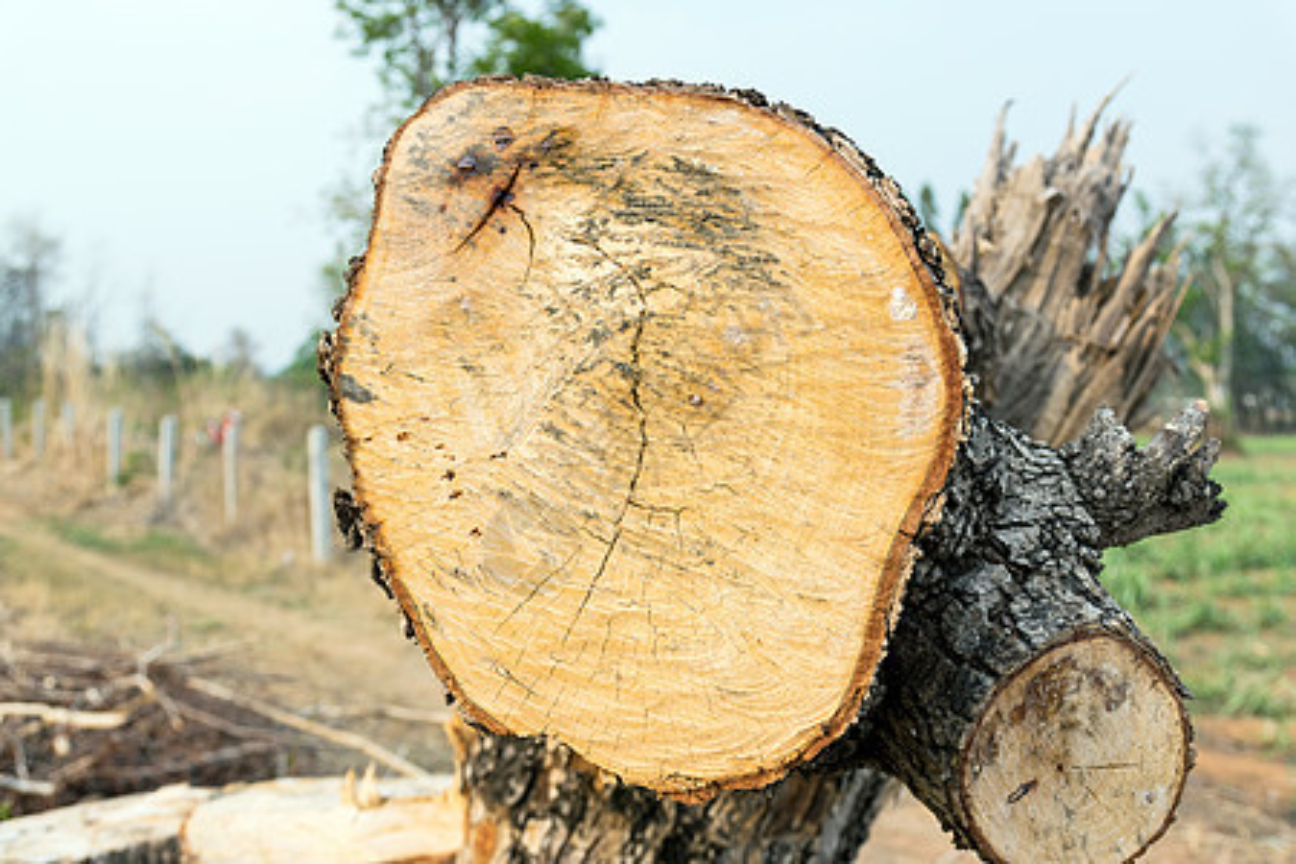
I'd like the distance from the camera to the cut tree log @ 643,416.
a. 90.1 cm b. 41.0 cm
a.
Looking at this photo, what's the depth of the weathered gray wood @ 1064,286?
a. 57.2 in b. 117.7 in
a.
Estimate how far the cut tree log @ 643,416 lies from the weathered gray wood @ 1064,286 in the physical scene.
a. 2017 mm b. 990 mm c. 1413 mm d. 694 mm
d.
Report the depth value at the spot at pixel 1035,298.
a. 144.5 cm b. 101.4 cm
a.
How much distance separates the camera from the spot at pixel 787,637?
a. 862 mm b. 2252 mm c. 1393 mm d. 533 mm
a.
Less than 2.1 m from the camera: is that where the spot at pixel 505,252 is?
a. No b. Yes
b.
